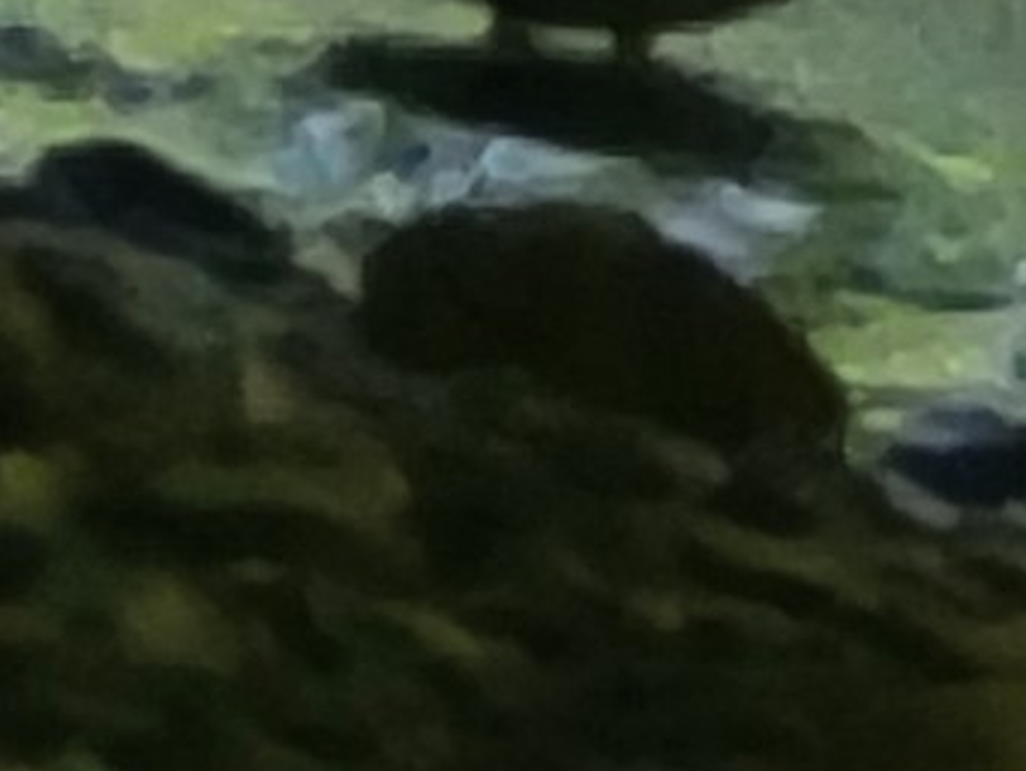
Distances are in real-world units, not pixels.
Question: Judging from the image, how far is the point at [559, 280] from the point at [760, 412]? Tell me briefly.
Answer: About 0.05 m.

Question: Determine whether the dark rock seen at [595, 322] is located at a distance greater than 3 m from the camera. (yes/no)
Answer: No.

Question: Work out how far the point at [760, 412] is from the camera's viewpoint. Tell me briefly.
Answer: Roughly 1.47 m.

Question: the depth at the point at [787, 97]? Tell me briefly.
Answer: It's about 1.56 m away.

